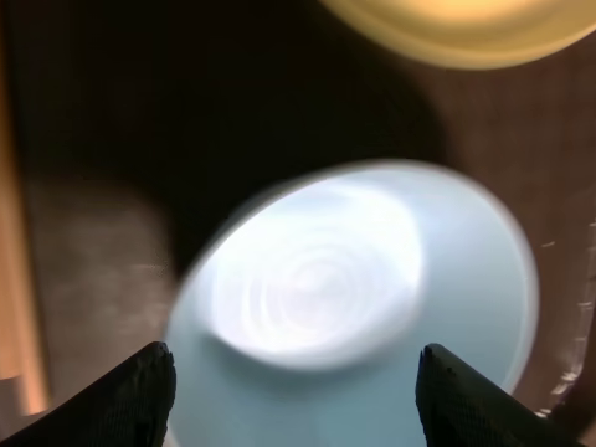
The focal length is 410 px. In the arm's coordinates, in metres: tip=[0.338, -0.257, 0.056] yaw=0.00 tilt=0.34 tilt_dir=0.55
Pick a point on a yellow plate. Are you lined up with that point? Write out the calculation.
Yellow plate: pixel (458, 44)
Spot straight below the gripper: (240, 271)
Error right in the image ≈ 0.078 m
Error up in the image ≈ 0.082 m
Image right, in the arm's axes = (cos(yaw), sin(yaw)) = (cos(0.00), sin(0.00)) = (1.000, 0.000)
Image up, in the arm's axes = (-sin(yaw), cos(yaw)) = (0.000, 1.000)
Move = error right · image right + error up · image up = 0.078 · (1.000, 0.000) + 0.082 · (0.000, 1.000) = (0.078, 0.082) m
New position = tip + move = (0.338, -0.257) + (0.078, 0.082) = (0.416, -0.175) m
Length of the move = √(0.078² + 0.082²) = 0.113 m
Lined up (within 0.02 m)? 0.113 ≥ 0.02, so no
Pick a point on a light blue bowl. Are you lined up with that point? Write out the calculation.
Light blue bowl: pixel (257, 401)
Spot straight below the gripper: (240, 271)
Error right in the image ≈ 0.005 m
Error up in the image ≈ -0.055 m
Image right, in the arm's axes = (cos(yaw), sin(yaw)) = (cos(0.00), sin(0.00)) = (1.000, 0.000)
Image up, in the arm's axes = (-sin(yaw), cos(yaw)) = (0.000, 1.000)
Move = error right · image right + error up · image up = 0.005 · (1.000, 0.000) + (-0.055) · (0.000, 1.000) = (0.005, -0.055) m
New position = tip + move = (0.338, -0.257) + (0.005, -0.055) = (0.343, -0.312) m
Length of the move = √(0.005² + (-0.055)²) = 0.055 m
Lined up (within 0.02 m)? 0.055 ≥ 0.02, so no
